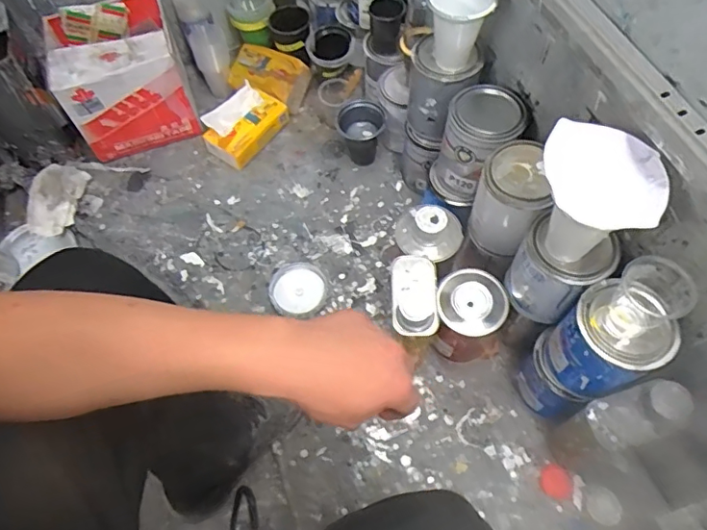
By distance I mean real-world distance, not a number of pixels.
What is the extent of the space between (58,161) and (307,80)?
545 mm

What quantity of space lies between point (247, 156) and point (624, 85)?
73.2cm

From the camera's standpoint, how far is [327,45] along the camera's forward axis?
1103mm

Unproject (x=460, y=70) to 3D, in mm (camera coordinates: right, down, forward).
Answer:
(159, -291, 813)

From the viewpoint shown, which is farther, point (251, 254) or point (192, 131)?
point (192, 131)

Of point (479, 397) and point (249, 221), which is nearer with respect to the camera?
point (479, 397)

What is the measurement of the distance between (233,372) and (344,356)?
7.8 cm

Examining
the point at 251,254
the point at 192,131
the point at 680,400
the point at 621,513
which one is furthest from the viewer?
the point at 192,131

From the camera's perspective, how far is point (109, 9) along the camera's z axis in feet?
3.488

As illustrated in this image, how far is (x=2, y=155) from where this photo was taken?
3.487ft

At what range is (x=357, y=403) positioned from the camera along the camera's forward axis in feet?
1.266

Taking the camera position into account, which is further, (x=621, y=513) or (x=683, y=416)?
(x=621, y=513)

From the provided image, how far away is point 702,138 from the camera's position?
504mm

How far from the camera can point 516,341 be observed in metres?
0.874

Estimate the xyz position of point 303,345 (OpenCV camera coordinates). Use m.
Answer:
(-0.034, 0.055, 0.369)

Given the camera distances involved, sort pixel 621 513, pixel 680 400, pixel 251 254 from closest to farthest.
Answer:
1. pixel 680 400
2. pixel 621 513
3. pixel 251 254

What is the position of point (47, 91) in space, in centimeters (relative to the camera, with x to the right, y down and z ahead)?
(-57.9, -32.8, 99.8)

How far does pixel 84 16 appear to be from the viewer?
3.516 ft

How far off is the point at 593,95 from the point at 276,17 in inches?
28.76

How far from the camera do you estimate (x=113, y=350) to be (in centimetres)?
33.8

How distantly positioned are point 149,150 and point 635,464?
3.486 feet

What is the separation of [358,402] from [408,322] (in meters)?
0.339

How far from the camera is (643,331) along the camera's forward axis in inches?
23.97
